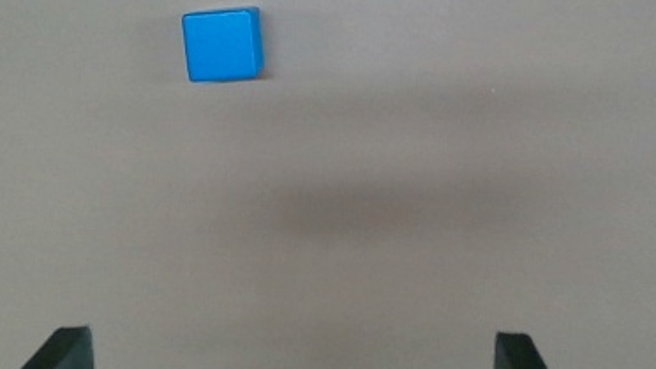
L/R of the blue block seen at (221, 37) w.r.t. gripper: Left
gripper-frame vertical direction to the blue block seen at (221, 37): Up
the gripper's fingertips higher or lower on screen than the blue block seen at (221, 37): Lower
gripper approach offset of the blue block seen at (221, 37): 336 mm
